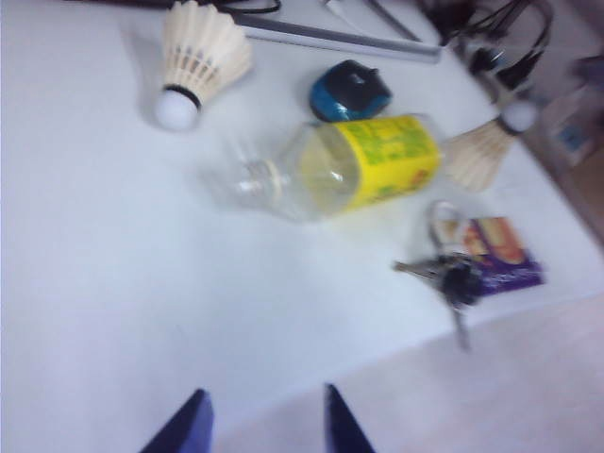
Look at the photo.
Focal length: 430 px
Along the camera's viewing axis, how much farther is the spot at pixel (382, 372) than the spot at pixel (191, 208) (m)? 0.060 metres.
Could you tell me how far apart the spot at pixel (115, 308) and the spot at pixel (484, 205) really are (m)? 0.330 metres.
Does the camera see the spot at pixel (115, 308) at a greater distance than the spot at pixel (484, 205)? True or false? False.
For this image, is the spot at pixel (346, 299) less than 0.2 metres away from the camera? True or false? False.
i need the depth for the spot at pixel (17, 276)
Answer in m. 0.210 metres.
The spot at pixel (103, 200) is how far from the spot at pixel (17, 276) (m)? 0.061 metres.
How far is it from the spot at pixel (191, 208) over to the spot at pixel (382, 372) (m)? 0.190 metres.
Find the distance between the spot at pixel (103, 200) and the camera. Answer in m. 0.249 metres.
